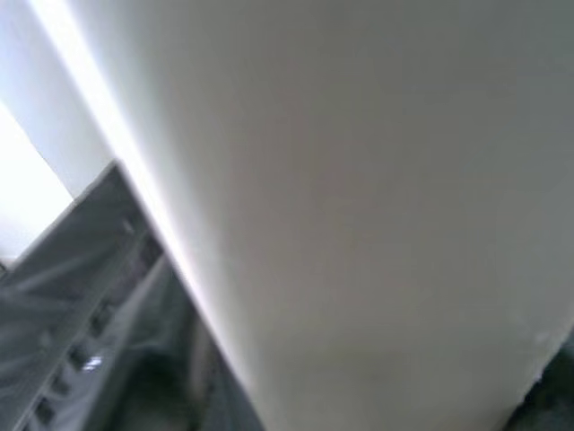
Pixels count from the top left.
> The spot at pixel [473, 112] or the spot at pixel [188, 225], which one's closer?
The spot at pixel [473, 112].
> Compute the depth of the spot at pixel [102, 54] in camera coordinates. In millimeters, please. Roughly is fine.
42mm.
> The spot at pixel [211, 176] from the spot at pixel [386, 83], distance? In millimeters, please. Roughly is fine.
34mm.
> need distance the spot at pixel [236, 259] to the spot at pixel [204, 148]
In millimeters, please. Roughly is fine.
29mm.
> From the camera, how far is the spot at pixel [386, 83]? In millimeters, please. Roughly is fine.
54mm.
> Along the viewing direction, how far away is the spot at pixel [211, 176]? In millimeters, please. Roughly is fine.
68mm.
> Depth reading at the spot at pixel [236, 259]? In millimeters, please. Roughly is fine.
82mm.
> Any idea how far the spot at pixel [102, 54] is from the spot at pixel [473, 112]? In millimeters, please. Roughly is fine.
53mm.
